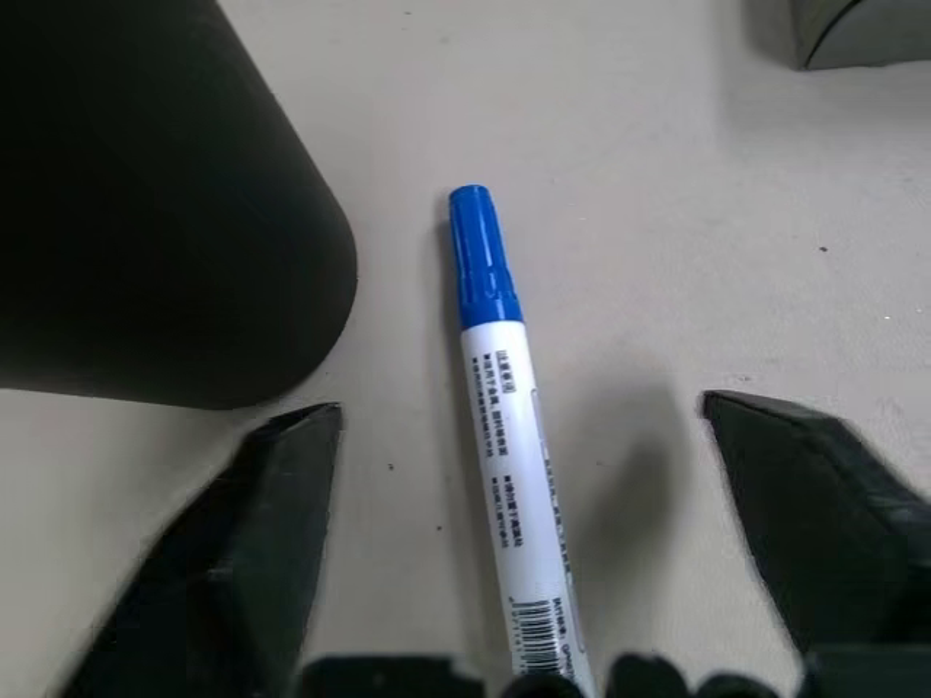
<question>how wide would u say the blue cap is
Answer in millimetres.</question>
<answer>11</answer>
